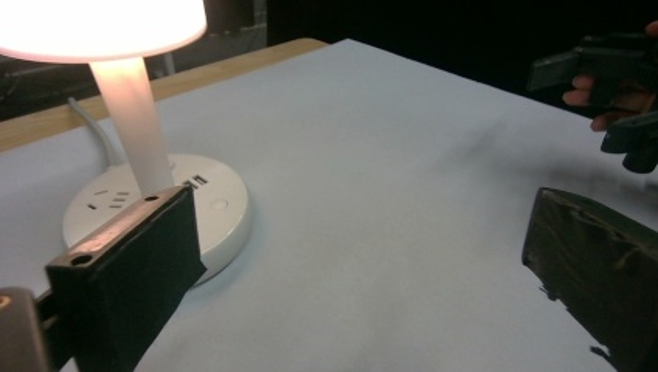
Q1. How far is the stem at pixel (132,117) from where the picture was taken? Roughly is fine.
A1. Approximately 175 millimetres

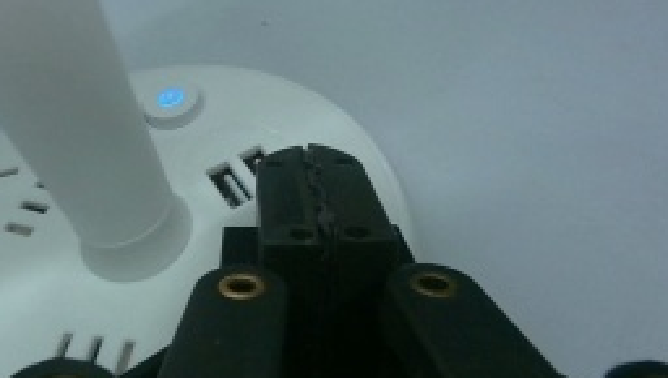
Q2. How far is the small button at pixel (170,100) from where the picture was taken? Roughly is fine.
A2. Approximately 140 millimetres

